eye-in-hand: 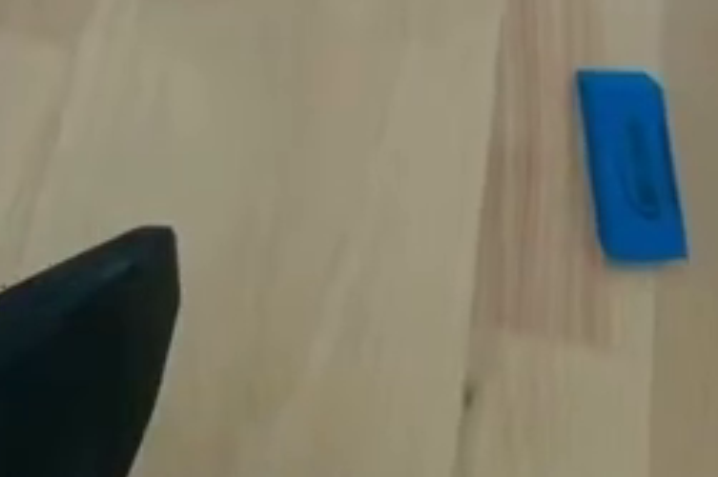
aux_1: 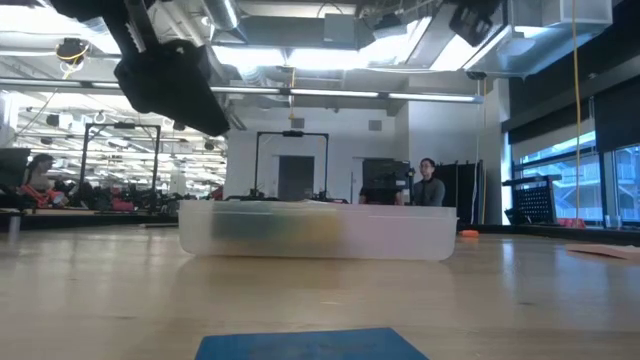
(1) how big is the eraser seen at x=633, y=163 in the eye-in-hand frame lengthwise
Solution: 2.0 inches
